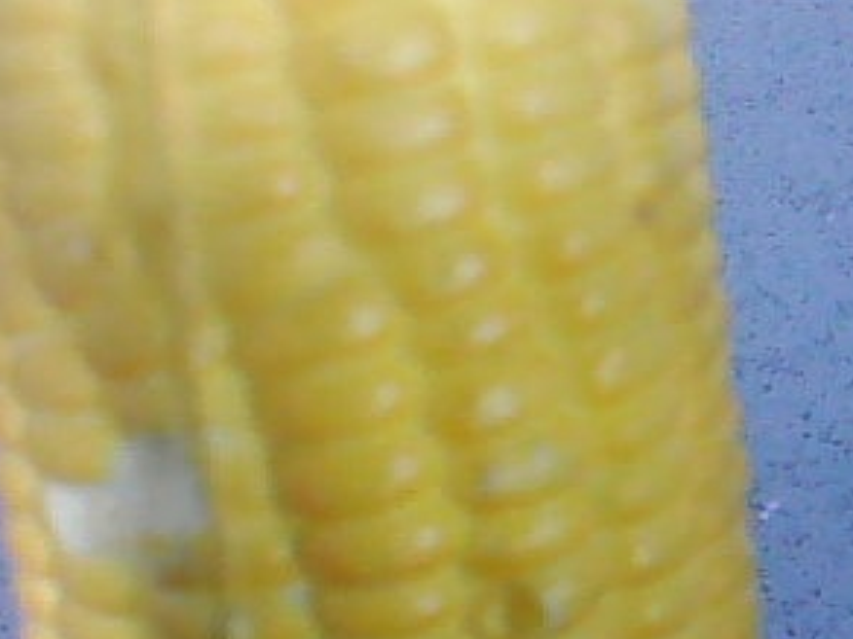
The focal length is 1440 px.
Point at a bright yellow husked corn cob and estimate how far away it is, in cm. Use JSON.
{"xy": [319, 94], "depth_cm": 7.4}
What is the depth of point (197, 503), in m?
0.080
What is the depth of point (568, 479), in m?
0.082
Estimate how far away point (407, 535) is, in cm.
8.0
